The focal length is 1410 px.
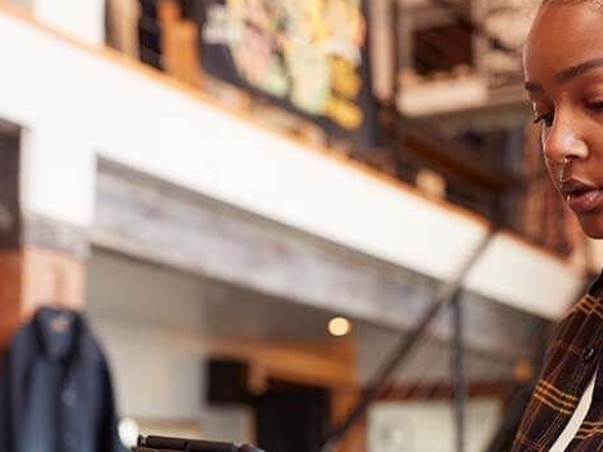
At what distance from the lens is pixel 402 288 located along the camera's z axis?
6.59 meters

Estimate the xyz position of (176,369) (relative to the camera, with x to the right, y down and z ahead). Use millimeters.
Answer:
(-802, 922, 8997)

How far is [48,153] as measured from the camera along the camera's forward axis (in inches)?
164

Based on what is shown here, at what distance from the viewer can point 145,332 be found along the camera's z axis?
28.5ft

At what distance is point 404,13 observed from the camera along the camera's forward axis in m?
10.5

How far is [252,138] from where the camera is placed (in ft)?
17.0

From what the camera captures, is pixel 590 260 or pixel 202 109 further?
pixel 590 260

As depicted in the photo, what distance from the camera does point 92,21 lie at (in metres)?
4.42

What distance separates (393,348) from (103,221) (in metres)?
4.90

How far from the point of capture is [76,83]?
4.29 m

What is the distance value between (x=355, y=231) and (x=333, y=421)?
433 centimetres

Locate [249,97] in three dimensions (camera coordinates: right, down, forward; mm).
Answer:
(-192, -476, 5252)

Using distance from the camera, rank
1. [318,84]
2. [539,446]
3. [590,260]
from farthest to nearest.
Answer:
[590,260] > [318,84] > [539,446]

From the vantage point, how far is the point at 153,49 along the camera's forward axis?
7.73 metres

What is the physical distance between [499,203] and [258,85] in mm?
3850

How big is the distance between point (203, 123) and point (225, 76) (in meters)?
0.18

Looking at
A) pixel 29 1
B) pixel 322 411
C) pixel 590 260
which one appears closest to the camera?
pixel 29 1

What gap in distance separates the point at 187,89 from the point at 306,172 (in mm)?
897

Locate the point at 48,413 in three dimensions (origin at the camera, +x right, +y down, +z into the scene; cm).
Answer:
(-71, 53, 394)

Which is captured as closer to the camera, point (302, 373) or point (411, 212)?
point (411, 212)

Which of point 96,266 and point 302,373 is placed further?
point 302,373

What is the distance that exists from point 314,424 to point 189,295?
2718 millimetres

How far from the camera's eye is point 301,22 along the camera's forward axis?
5497mm
